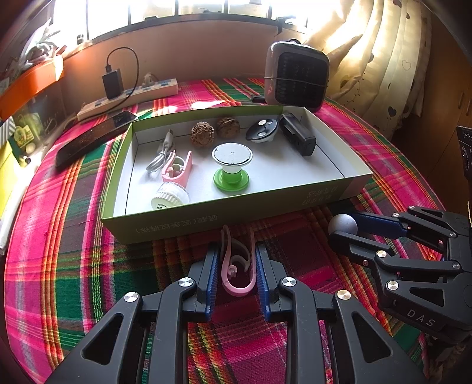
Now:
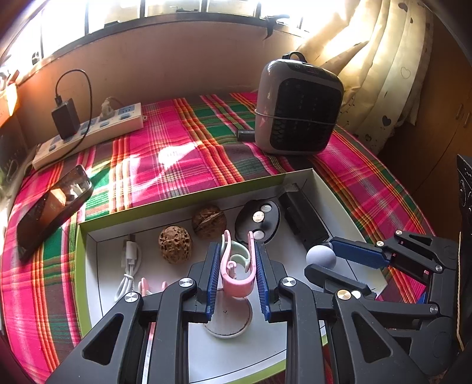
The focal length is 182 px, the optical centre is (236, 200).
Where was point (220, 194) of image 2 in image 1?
[235, 112]
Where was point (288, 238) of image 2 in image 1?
[286, 146]
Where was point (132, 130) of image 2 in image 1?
[169, 95]
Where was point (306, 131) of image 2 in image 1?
[302, 90]
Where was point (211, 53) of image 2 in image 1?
[233, 45]
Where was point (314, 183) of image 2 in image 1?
[306, 117]
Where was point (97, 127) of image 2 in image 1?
[140, 90]
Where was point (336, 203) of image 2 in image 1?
[321, 124]
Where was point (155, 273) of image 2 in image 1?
[183, 156]
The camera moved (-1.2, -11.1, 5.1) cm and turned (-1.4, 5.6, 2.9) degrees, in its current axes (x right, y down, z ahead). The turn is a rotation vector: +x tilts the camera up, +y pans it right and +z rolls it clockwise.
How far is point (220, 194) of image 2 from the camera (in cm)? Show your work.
Same point in image 1: (235, 112)
Lens distortion: too large to triangulate
Estimated depth ≈ 15.7 cm
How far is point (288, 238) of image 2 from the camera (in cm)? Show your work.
Same point in image 1: (286, 146)
Lens distortion: small
With the camera's turn undone = (286, 146) rotated by (1.4, -5.6, -2.9) degrees = (265, 140)
Disparity in y = 140 − 238 = -98 px
Pixels from centre = 140 − 200 = -60 px
Depth = (focal length × move down − pixels from centre × move ahead) / disparity = (182 × (-11.1) − (-60) × 5.1) / (-98) = (-2020.2 − (-306)) / (-98) = -1714.2 / (-98) = 17.5 cm
